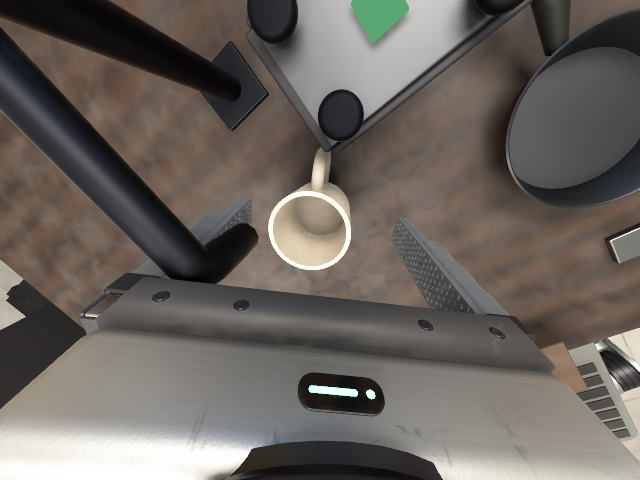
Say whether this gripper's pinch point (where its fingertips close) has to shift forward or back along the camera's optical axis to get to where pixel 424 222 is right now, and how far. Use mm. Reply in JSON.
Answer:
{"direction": "forward", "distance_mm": 70}

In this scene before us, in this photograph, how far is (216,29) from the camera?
23.4 cm

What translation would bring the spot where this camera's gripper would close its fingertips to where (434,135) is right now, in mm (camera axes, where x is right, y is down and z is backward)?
(117, -92, -35)

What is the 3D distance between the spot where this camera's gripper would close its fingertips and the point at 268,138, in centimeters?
13.1

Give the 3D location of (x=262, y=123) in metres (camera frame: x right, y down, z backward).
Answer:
(-0.065, -0.132, -0.261)

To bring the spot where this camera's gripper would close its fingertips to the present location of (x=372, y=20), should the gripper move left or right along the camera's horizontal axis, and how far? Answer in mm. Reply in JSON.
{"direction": "right", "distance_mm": 24}

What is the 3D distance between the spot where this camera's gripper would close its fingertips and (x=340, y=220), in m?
0.08

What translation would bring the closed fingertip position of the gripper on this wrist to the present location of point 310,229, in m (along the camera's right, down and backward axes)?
(-0.015, 0.005, -0.087)

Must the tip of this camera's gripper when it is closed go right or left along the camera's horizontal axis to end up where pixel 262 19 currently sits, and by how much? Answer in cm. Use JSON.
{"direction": "left", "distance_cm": 3.2}

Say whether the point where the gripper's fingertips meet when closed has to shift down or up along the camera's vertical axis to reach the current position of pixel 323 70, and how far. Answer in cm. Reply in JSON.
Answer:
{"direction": "up", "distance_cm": 8.0}

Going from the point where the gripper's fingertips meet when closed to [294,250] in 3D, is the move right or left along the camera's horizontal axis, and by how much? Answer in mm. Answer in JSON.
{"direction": "left", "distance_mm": 30}

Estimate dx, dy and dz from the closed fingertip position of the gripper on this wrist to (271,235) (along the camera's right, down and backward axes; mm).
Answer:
(-48, 14, -7)

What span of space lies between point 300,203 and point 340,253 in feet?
0.33

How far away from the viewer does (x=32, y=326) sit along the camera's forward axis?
0.89 metres

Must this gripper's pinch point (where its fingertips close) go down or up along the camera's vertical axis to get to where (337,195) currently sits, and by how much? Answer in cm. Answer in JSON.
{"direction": "up", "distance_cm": 2.5}

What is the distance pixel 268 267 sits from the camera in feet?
1.08

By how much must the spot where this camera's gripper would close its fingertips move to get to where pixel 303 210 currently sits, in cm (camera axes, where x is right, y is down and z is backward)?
(-2.4, -1.8, -7.8)

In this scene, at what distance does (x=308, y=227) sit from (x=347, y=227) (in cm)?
10.0

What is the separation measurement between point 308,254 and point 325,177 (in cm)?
8.5

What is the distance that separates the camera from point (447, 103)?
231mm
